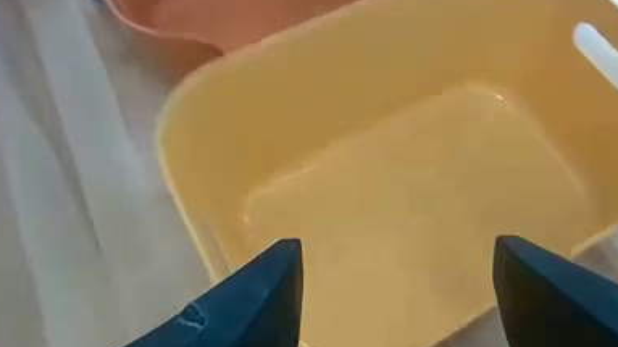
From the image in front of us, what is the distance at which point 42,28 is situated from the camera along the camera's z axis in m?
0.480

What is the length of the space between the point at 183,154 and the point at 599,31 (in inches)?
10.23

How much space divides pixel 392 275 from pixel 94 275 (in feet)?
0.658

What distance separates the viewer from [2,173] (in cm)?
41.1

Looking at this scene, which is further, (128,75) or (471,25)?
(128,75)

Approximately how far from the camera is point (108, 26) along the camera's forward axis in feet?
1.565

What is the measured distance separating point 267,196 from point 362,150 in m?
0.077

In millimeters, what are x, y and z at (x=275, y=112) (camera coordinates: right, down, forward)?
(-20, -39, 336)

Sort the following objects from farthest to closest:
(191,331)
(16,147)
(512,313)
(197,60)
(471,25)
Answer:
(16,147), (471,25), (197,60), (512,313), (191,331)

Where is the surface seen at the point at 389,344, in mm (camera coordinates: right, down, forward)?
(51, 107, 325)

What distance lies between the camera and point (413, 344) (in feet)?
1.058

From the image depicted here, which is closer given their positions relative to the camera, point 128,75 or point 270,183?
point 270,183

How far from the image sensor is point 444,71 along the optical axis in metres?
0.387

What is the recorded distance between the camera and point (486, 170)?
37.6 cm

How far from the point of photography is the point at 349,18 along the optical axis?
1.012ft

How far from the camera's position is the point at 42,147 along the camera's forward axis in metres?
0.420

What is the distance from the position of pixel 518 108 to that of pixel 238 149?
21.9 centimetres

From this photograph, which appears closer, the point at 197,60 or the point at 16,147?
the point at 197,60

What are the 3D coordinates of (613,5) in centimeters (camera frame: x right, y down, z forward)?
(18.2, -10.0, 29.4)

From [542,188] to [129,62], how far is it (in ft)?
1.138

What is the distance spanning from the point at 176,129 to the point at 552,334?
23.7cm

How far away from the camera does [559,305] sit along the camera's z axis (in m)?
0.076

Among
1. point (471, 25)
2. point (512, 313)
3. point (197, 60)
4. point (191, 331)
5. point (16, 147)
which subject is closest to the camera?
point (191, 331)
